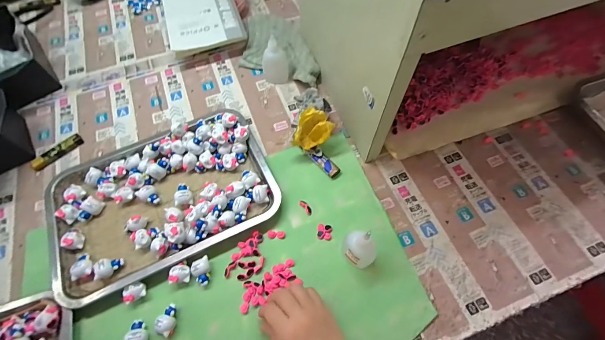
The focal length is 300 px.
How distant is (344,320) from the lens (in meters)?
0.361

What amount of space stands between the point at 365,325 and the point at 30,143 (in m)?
0.631

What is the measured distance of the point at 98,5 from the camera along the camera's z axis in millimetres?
687

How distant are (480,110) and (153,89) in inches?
22.97

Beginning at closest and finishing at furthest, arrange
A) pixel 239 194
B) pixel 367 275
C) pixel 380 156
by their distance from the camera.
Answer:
pixel 367 275 → pixel 239 194 → pixel 380 156

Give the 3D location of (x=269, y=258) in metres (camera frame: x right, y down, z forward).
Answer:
(-0.045, 0.120, 0.409)

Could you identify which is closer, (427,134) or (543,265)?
(543,265)

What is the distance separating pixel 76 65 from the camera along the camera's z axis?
60.1cm

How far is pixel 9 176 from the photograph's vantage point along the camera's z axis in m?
0.485

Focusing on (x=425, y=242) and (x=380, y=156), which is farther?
(x=380, y=156)

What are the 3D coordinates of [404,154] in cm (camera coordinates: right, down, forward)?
(15.9, -2.4, 47.0)

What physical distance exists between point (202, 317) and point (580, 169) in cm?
59.0

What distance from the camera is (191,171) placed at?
0.469m

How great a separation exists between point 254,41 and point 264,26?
3.7cm

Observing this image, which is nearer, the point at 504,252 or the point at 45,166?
the point at 504,252

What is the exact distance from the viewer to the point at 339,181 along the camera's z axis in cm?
46.0

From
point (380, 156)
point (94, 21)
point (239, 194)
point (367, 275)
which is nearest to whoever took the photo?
point (367, 275)

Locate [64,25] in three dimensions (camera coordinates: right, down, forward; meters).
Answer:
(-0.526, -0.320, 0.658)

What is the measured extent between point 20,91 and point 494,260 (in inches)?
31.08

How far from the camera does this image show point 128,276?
0.389m

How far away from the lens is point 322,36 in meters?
0.515

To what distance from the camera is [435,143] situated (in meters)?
0.481

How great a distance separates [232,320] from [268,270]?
73mm
